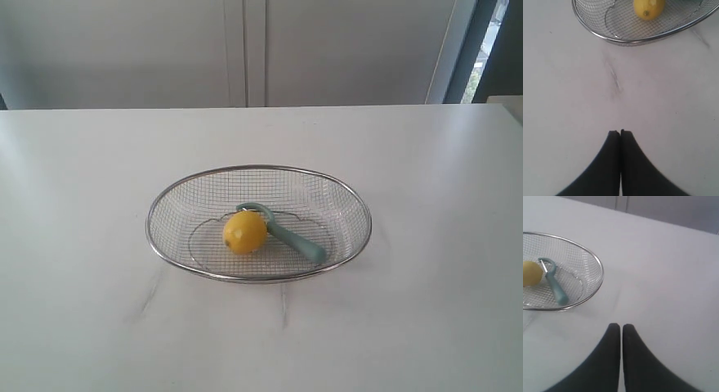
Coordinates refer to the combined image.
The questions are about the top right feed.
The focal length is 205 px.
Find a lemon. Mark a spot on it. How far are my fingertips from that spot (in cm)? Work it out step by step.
Where the fingertips would meet: pixel (620, 145), depth ≈ 12.0 cm
Lemon: pixel (649, 8), depth ≈ 35.5 cm
Ahead = object depth - fingertip depth = 35.5 - 12.0 = 23.5 cm
Right of the fingertips ≈ 5.3 cm
Down from the fingertips ≈ -17.3 cm
Distance = √(ahead² + right² + down²) = √(23.5² + 5.3² + (-17.3)²) = 29.7 cm
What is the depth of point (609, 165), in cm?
8.0
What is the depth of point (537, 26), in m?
0.417
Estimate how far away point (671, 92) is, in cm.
34.1
